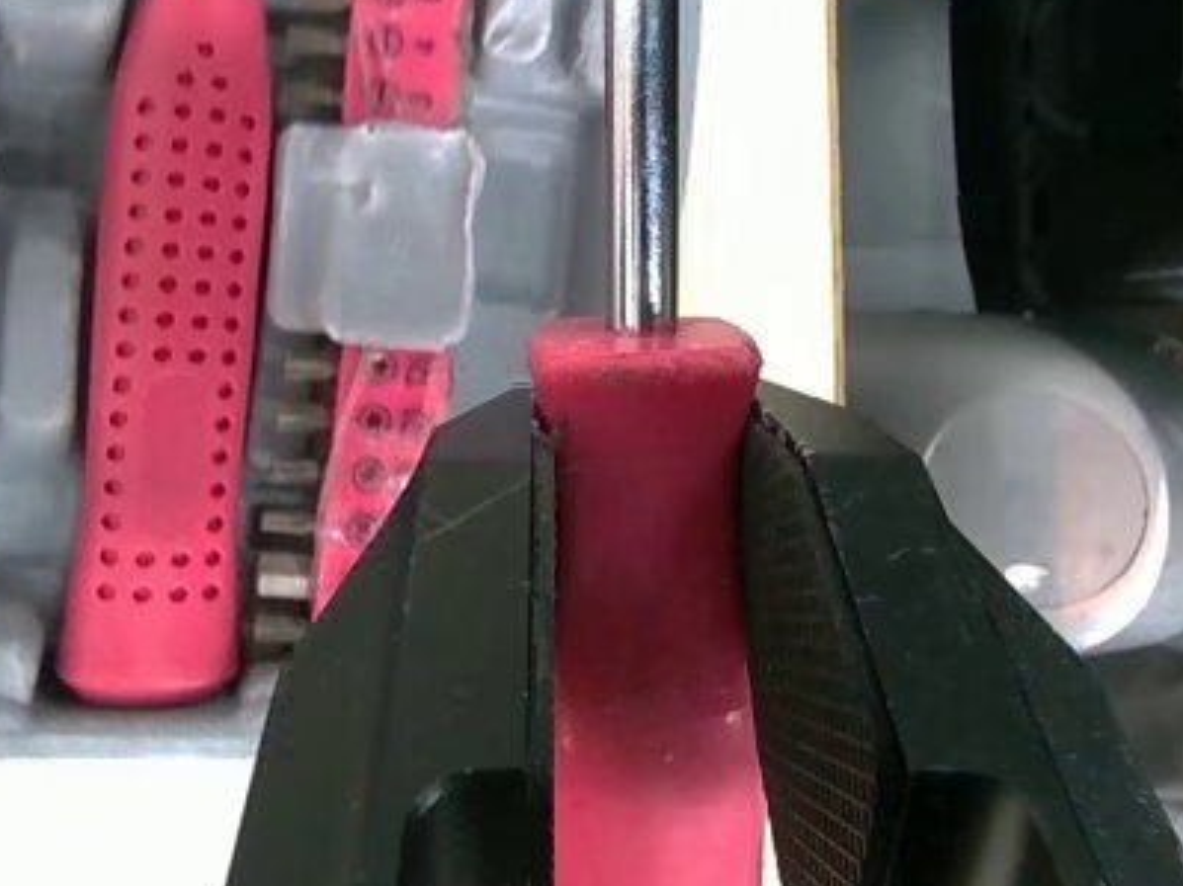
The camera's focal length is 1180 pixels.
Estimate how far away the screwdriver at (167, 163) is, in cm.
15.3
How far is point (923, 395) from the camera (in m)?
0.31
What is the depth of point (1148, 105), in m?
0.29
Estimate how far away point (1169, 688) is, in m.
0.70
